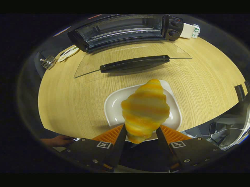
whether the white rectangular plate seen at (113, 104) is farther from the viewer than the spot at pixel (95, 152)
yep

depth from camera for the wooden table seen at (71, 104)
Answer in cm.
21.5 cm

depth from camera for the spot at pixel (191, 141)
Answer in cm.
5.3 cm

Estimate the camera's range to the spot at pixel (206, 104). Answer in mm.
134 mm

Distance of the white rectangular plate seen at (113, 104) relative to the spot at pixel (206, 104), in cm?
22.3 cm

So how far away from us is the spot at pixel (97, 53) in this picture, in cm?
25.6 cm

